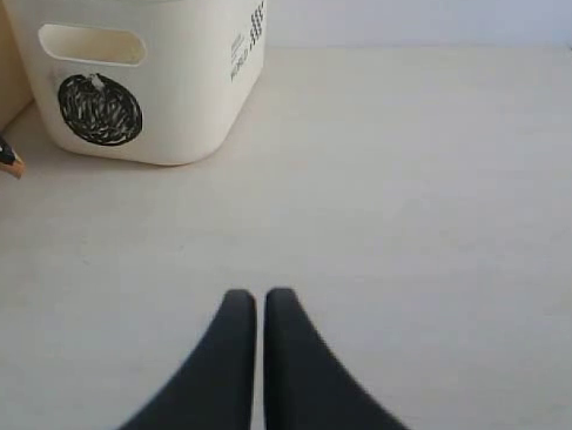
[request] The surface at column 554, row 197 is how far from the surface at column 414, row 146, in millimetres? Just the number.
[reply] 115
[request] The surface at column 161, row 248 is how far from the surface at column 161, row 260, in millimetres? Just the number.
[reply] 12
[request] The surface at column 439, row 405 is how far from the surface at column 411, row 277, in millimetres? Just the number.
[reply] 89
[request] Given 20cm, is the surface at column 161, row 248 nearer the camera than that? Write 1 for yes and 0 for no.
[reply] 0
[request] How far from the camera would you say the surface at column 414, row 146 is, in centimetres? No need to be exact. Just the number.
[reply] 50
